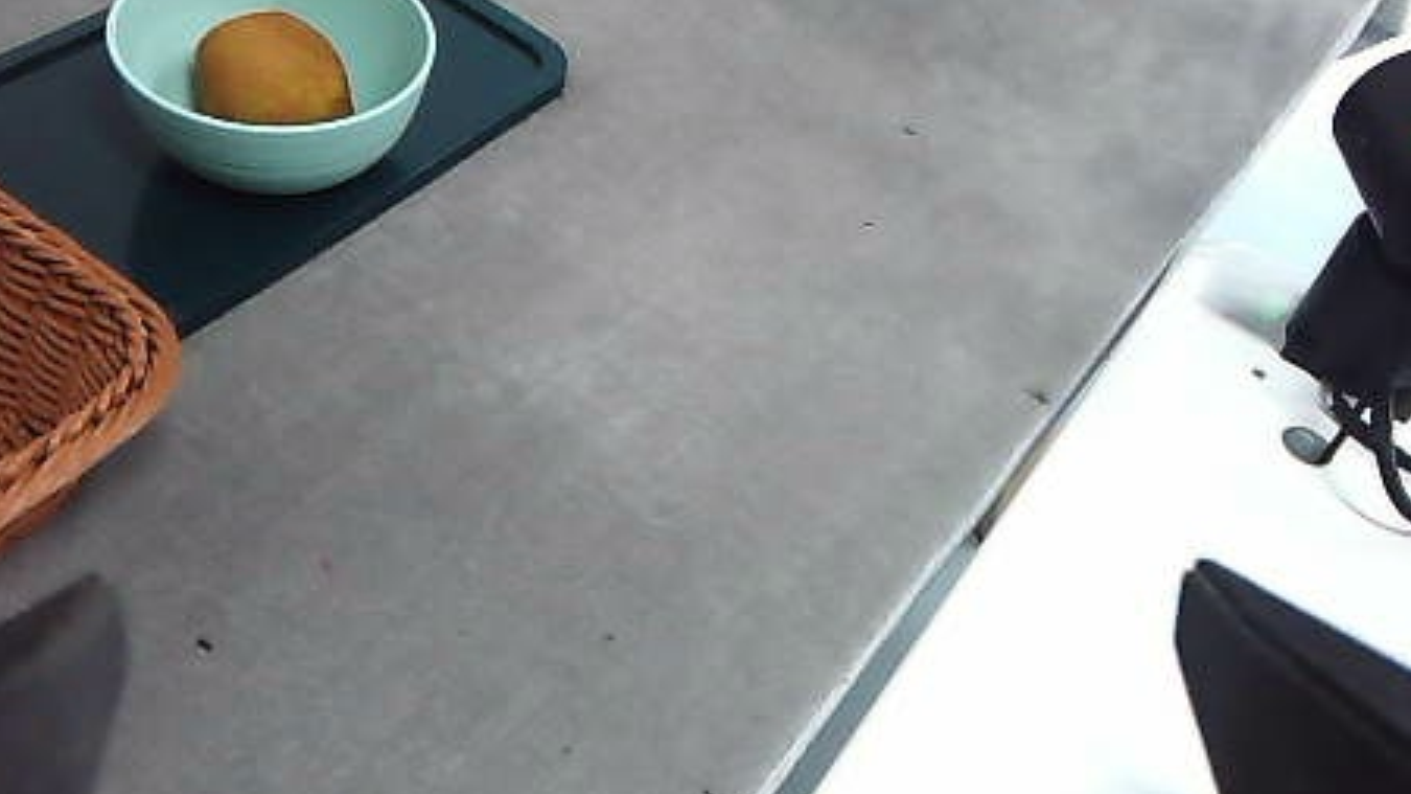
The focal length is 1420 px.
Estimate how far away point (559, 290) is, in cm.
55.4
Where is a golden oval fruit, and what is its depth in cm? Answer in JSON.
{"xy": [274, 67], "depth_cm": 54.2}
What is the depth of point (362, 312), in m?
0.53
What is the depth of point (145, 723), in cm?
40.4
